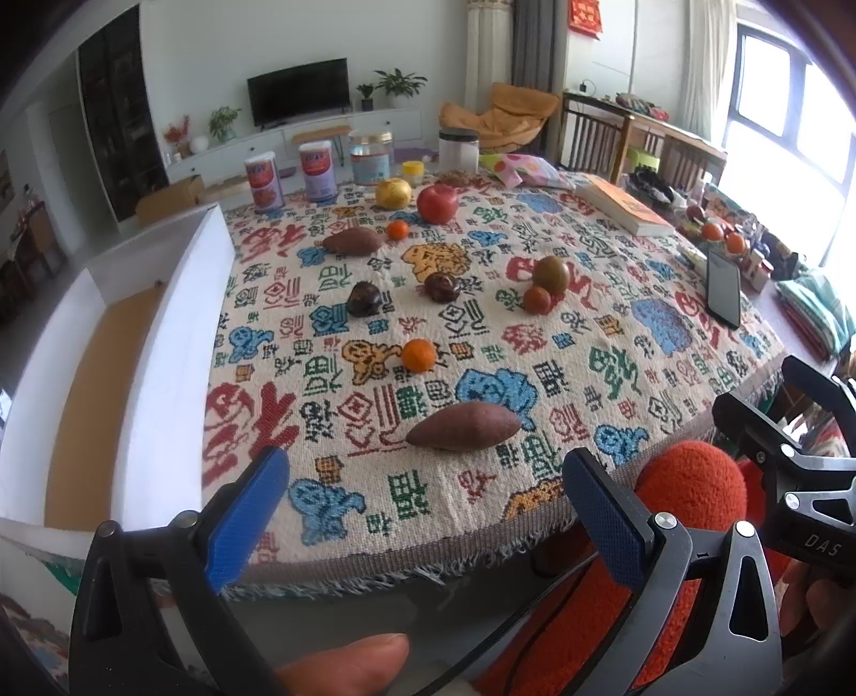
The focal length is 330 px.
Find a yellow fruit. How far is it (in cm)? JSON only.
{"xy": [394, 194], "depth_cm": 51.6}
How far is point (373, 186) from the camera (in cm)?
59.9
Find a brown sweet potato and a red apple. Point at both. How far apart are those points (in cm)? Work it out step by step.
Brown sweet potato: pixel (468, 426), depth ≈ 23.7 cm
Red apple: pixel (438, 201), depth ≈ 47.2 cm
Offset across the image ≈ 28.8 cm
Depth offset = 47.2 − 23.7 = 23.5 cm
Distance = √(offset across the image² + depth offset²) = √(28.8² + 23.5²) = 37.2 cm
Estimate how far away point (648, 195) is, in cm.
74.9
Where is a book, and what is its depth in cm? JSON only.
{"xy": [634, 216], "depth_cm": 50.7}
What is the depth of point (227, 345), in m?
0.339
